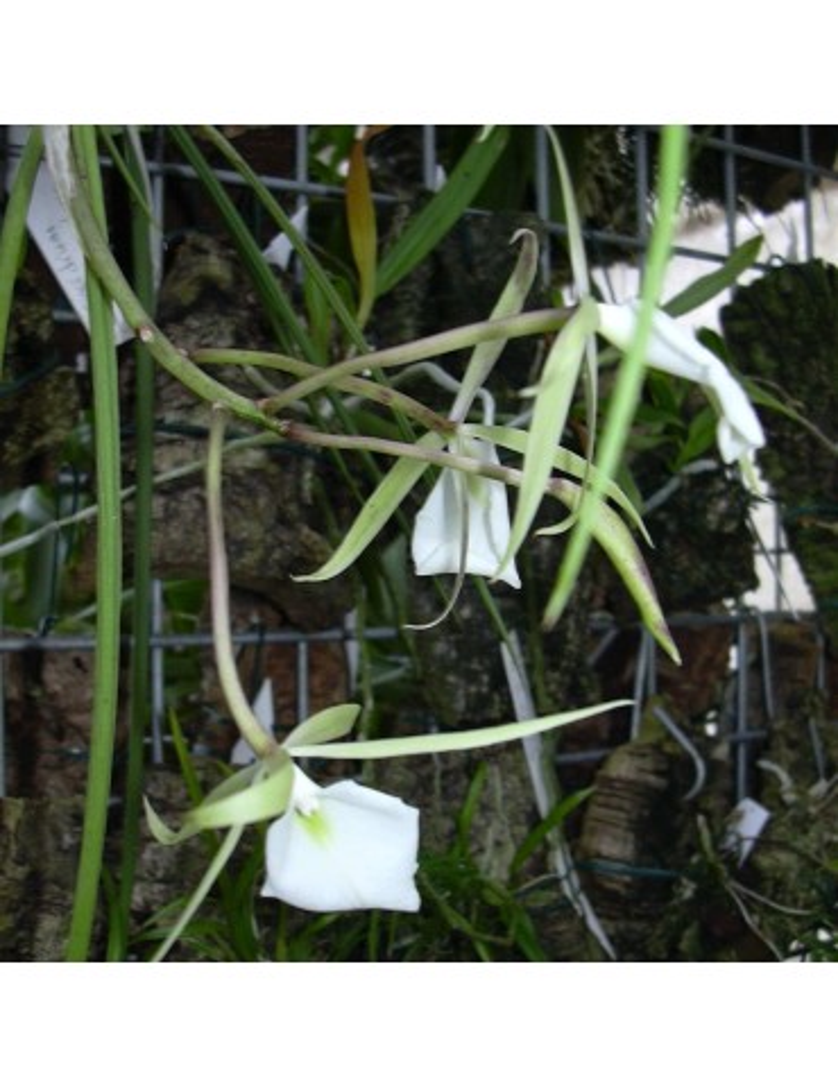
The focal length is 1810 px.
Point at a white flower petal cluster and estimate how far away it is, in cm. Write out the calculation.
Pixel: (691, 367)
Opposite edges: (601, 304), (764, 442)
Size in pixels = sqrt((764 - 601)**2 + (442 - 304)**2) = 214 px
True size ~ 4.3 cm
Distance = focal length * true size / size in pixels = 1810 * 4.3 / 214 = 36.4 cm
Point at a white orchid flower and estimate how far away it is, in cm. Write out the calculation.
Pixel: (465, 517)
Opposite edges: (458, 574), (481, 390)
Size in pixels = sqrt((481 - 458)**2 + (574 - 390)**2) = 185 px
True size ~ 4.5 cm
Distance = focal length * true size / size in pixels = 1810 * 4.5 / 185 = 44.0 cm
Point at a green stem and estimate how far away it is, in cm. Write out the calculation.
Pixel: (100, 580)
Opposite edges: (80, 961), (93, 132)
Size in pixels = sqrt((93 - 80)**2 + (961 - 132)**2) = 829 px
True size ~ 18.6 cm
Distance = focal length * true size / size in pixels = 1810 * 18.6 / 829 = 40.6 cm
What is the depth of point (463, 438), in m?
0.420
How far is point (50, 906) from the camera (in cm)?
61.3
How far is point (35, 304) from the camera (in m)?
0.619
